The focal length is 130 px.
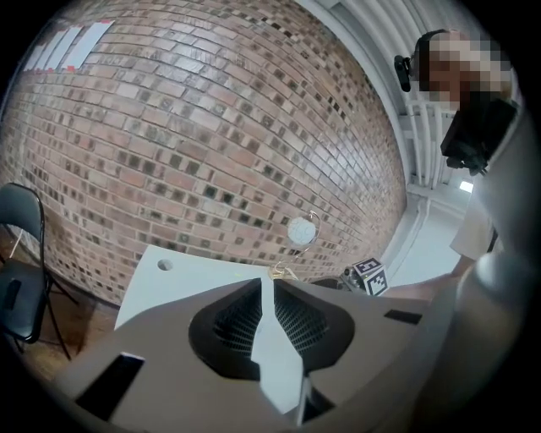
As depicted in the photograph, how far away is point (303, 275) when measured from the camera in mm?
1010

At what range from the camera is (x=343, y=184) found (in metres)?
0.81

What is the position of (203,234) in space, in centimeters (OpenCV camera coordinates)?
(-29.7, 9.5, 54.6)

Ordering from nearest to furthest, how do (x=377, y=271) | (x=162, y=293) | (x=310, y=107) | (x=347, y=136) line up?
(x=377, y=271) < (x=162, y=293) < (x=310, y=107) < (x=347, y=136)

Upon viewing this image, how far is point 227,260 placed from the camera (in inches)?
25.63

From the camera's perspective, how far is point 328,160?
0.67 m

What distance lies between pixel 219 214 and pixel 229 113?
0.42 m

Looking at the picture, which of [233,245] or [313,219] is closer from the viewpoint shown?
[233,245]

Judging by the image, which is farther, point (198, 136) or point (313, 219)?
point (313, 219)

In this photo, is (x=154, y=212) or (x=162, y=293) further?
(x=154, y=212)

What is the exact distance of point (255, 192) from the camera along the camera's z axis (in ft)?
1.89

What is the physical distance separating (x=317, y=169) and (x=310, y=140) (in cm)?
16.1

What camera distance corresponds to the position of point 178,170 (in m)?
0.42

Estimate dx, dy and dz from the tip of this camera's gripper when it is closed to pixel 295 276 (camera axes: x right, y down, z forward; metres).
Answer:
(0.166, 0.346, 0.640)

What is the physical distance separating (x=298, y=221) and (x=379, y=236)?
76.47 inches

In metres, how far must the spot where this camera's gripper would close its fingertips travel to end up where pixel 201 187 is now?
0.48

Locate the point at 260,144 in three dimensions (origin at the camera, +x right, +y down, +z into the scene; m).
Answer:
(-0.030, -0.297, 0.502)

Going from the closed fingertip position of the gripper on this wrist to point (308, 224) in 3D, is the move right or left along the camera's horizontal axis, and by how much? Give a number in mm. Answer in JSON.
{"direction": "right", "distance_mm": 182}

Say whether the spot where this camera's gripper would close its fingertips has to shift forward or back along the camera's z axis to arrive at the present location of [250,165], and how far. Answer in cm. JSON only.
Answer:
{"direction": "forward", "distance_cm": 41.0}

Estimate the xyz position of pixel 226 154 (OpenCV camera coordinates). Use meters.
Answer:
(-0.166, -0.237, 0.466)

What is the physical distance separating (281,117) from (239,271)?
747 millimetres

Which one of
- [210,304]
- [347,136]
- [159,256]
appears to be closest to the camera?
[210,304]

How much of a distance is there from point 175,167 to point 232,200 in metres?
0.26

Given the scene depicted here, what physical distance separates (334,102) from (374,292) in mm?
903

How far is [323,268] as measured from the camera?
3.667 feet

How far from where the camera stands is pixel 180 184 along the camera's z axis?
437 mm

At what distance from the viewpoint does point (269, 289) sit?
1.841ft
